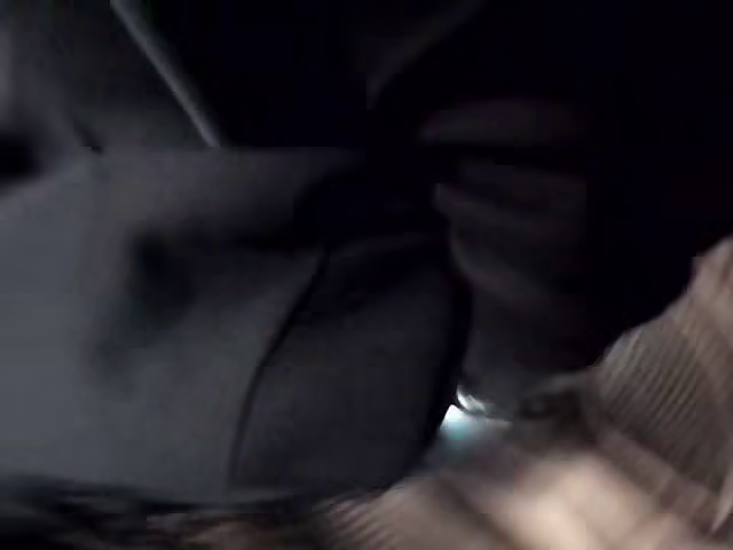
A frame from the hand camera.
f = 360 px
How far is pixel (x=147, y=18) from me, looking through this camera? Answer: The range from the camera to pixel (x=147, y=18) is 1.9in.
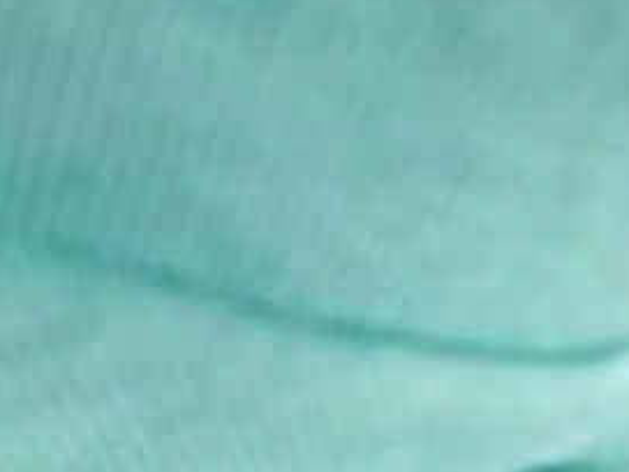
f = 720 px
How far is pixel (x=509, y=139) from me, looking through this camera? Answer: The range from the camera to pixel (x=509, y=139) is 3.2in.
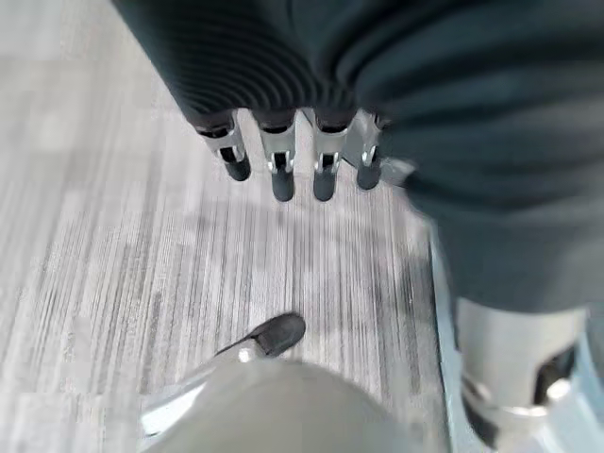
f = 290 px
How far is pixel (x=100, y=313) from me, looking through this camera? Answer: The range from the camera to pixel (x=100, y=313) is 18.8in.
